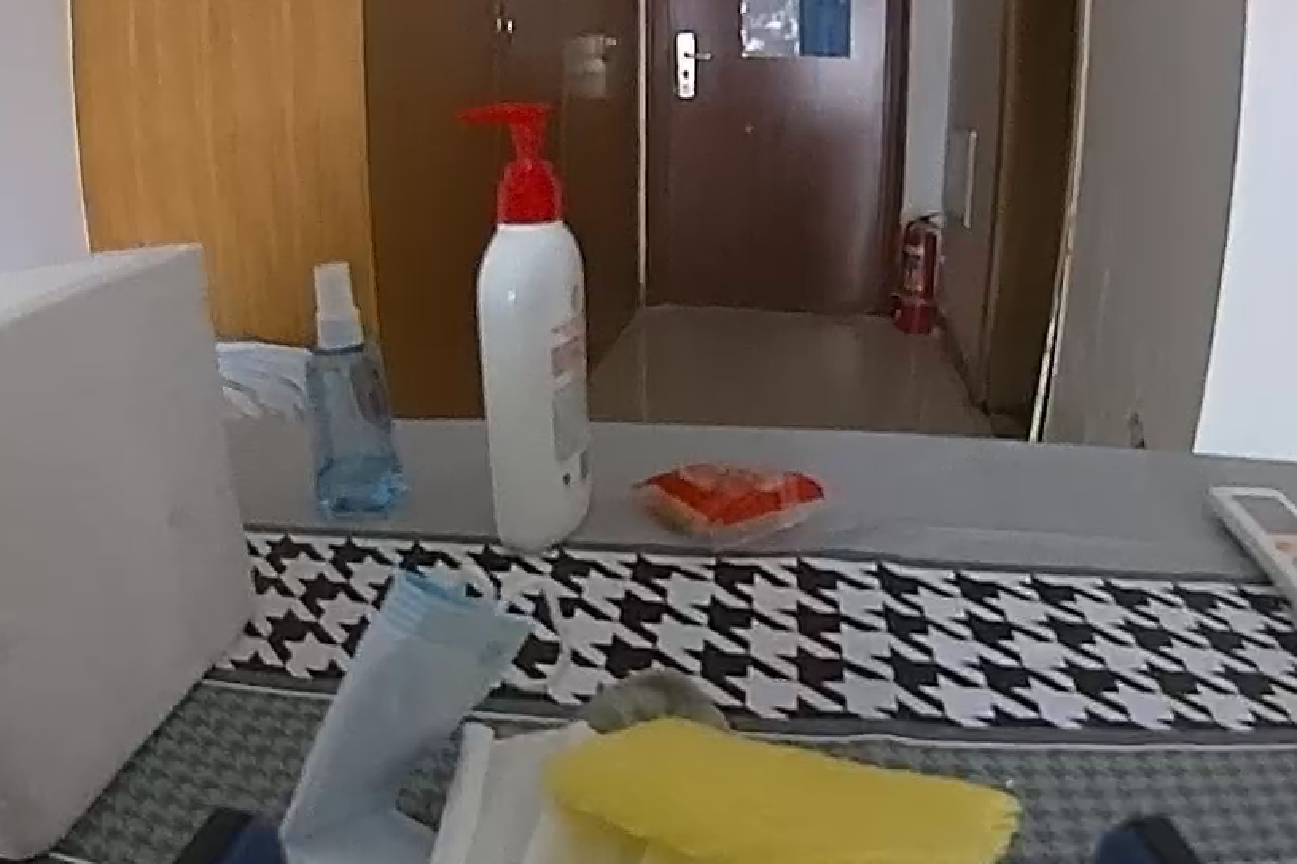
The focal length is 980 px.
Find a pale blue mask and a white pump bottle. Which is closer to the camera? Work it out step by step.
Pale blue mask: pixel (401, 748), depth ≈ 26.4 cm
White pump bottle: pixel (532, 366), depth ≈ 41.1 cm
Depths: 26.4 < 41.1
Closer: pale blue mask
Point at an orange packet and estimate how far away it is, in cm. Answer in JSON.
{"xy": [731, 502], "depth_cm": 45.0}
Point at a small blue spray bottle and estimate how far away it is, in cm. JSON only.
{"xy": [354, 422], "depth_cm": 46.6}
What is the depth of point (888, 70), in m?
3.449
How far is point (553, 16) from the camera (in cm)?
227.4
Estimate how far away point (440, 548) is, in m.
0.456
